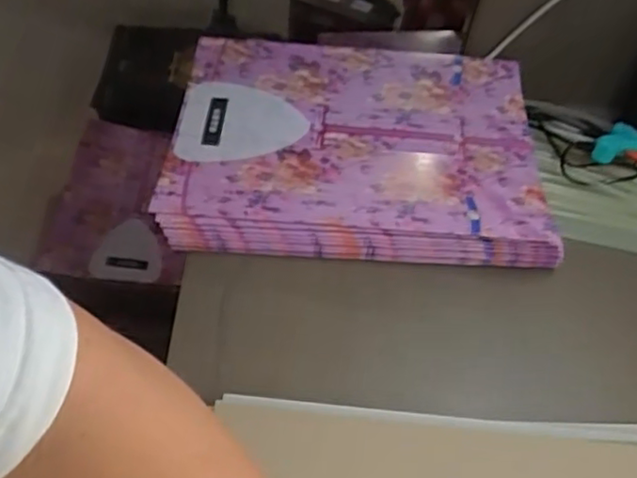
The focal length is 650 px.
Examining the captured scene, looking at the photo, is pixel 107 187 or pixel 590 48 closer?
pixel 590 48

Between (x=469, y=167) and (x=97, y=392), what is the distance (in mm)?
517

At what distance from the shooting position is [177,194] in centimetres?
66.0

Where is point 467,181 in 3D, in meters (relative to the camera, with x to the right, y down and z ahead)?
(0.157, -0.061, 0.686)

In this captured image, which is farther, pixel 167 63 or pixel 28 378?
pixel 167 63

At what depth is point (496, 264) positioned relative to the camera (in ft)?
2.15

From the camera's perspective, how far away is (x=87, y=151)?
4.598 ft

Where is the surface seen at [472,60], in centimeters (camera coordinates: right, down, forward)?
(19.5, -22.5, 81.9)

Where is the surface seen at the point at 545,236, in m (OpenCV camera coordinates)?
(0.223, -0.002, 0.637)

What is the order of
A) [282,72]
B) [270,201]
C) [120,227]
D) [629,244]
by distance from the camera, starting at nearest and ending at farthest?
[270,201] → [629,244] → [282,72] → [120,227]

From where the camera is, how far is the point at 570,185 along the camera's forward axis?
75.3 cm

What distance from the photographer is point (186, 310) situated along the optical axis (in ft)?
1.92

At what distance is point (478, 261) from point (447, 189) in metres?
0.08

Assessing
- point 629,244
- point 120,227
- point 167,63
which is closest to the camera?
point 629,244

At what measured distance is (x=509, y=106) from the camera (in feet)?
2.51

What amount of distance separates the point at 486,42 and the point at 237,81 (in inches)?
12.33

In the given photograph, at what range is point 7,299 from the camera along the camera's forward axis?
250 millimetres

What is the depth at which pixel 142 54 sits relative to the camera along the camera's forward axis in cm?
162.9

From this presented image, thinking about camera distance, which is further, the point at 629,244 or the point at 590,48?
the point at 590,48

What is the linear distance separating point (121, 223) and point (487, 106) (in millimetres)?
788

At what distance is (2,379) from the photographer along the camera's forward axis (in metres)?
0.24

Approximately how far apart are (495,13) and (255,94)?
0.987ft

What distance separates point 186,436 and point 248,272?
0.34 meters
